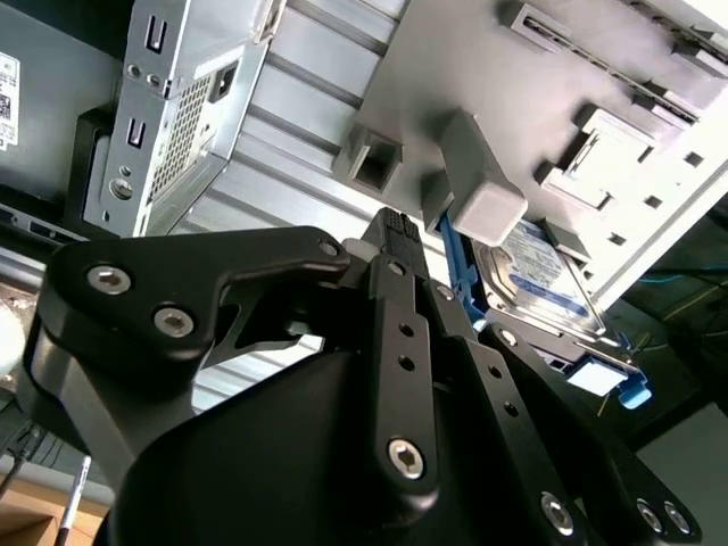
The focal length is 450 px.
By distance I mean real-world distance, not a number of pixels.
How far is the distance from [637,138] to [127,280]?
0.35 metres

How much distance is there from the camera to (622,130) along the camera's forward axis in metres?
0.31

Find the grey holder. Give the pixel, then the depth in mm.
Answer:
[455,125], 316 mm

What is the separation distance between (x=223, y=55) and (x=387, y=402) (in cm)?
19.5

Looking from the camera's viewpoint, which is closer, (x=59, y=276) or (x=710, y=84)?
(x=59, y=276)

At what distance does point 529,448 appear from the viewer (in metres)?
0.08

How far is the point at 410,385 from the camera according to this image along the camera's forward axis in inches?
3.14

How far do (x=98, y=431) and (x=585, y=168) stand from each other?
0.35m

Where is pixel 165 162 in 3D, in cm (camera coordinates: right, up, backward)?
(-10.9, 6.0, -24.8)

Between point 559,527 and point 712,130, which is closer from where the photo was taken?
point 559,527

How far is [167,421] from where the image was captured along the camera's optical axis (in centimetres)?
6.9

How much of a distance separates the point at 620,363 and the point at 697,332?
4.979ft

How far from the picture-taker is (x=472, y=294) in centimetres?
24.2

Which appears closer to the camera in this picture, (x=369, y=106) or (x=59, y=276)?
(x=59, y=276)

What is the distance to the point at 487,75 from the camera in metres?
0.31

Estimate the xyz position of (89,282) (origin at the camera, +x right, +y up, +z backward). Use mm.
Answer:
(-44, -2, -71)

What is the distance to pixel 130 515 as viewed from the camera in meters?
0.05

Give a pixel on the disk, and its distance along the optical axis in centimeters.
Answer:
(544,270), 29.5 centimeters

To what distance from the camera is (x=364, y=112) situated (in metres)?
0.33
